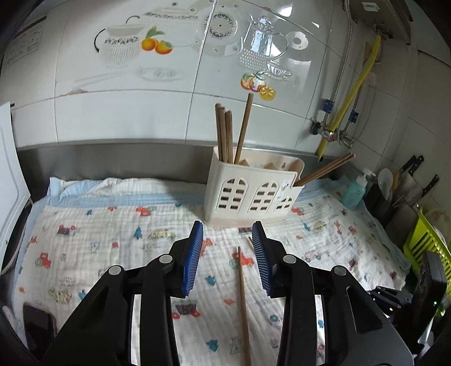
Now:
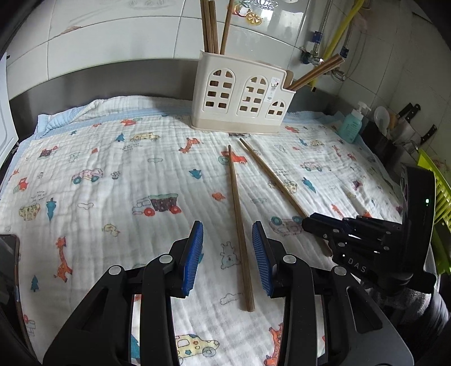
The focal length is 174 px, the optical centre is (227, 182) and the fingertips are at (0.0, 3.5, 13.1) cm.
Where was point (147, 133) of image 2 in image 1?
[163, 229]
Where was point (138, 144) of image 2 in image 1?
[156, 245]
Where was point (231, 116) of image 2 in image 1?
[242, 215]
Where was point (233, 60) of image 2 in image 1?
[246, 169]
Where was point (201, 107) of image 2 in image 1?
[214, 208]
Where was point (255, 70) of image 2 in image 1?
[267, 177]
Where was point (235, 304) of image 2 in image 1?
out of view
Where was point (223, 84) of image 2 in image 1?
[236, 191]
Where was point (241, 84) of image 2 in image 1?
[253, 190]
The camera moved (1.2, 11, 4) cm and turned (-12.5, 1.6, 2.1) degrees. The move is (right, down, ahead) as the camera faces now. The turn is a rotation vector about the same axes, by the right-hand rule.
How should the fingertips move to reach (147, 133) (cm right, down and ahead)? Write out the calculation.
In image 1: (163, 229)
Lens distortion: too large to triangulate
Depth by eye ≈ 26.9 cm
Right of the camera ≈ -13.8 cm
Down from the camera ≈ -8.5 cm
From the fingertips = (right, down, depth) - fingertips = (-13.8, -8.5, 26.9) - (0.0, 3.5, 13.1) = (-13.8, -12.0, 13.8) cm
Between the fingers? no
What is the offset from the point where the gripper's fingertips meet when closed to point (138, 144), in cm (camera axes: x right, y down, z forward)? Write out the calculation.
In image 1: (156, 245)
Lens distortion: too large to triangulate
Depth by eye ≈ 24.1 cm
Right of the camera ≈ -13.9 cm
Down from the camera ≈ -5.8 cm
From the fingertips = (right, down, depth) - fingertips = (-13.9, -5.8, 24.1) - (0.0, 3.5, 13.1) = (-13.9, -9.3, 11.0) cm
Between the fingers? no
